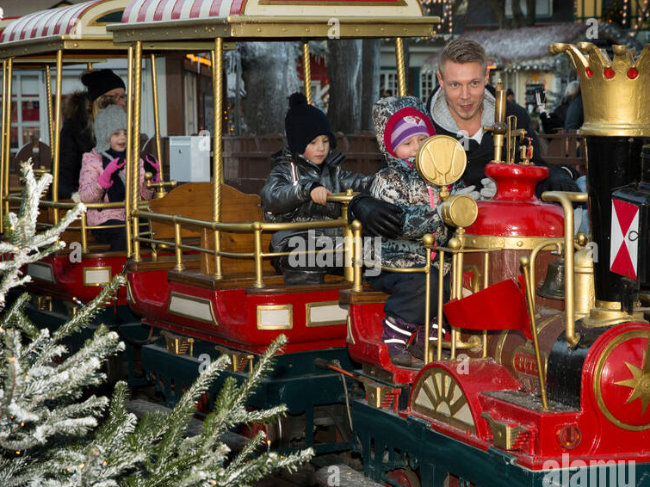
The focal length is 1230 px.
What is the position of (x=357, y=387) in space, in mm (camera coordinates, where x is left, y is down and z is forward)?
(-187, 822, 6967)

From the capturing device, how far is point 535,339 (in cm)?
463

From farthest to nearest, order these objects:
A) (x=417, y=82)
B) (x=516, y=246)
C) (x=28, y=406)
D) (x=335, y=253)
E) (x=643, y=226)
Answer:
1. (x=417, y=82)
2. (x=335, y=253)
3. (x=516, y=246)
4. (x=643, y=226)
5. (x=28, y=406)

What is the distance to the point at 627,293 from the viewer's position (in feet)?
14.7

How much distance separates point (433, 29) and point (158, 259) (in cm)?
245

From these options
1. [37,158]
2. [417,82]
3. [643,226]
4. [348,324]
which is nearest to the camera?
[643,226]

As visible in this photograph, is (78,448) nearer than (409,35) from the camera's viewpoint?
Yes

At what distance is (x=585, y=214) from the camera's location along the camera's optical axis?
6700mm

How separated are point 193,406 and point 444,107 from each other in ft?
8.18

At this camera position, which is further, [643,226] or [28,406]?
[643,226]

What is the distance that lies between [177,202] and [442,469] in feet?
14.0

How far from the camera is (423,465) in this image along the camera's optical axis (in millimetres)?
5286

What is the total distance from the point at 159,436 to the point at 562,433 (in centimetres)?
146

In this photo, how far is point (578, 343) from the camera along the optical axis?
4.52 metres

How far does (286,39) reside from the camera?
287 inches

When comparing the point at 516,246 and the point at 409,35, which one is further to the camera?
the point at 409,35

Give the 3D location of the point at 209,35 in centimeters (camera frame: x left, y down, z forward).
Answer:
(65, -116, 694)

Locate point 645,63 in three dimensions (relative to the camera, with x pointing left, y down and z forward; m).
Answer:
(-1.14, -0.64, 4.40)

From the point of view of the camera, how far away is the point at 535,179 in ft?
17.1

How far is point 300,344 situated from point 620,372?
2904mm

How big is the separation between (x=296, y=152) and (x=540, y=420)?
11.1 feet

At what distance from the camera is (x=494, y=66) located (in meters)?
5.84

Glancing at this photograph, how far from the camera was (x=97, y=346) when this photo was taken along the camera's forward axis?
139 inches
